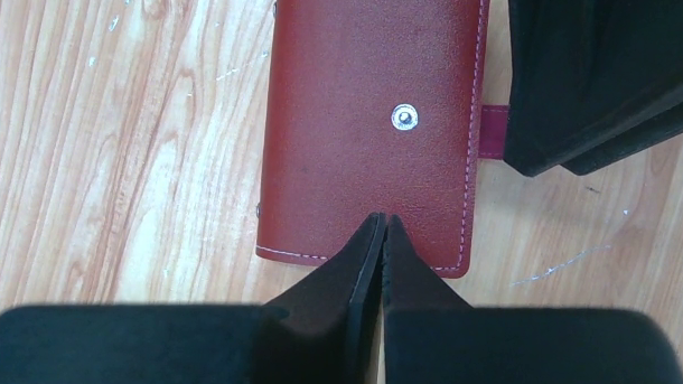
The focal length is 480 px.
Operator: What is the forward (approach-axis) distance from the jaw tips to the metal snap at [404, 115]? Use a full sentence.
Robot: The forward offset of the metal snap at [404, 115] from the gripper's fingertips along the gripper's pointing direction is 3.5 cm.
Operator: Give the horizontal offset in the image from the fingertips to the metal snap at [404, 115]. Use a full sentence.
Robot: I need to move sideways to line up with the metal snap at [404, 115], and the move is 0.7 cm to the right.
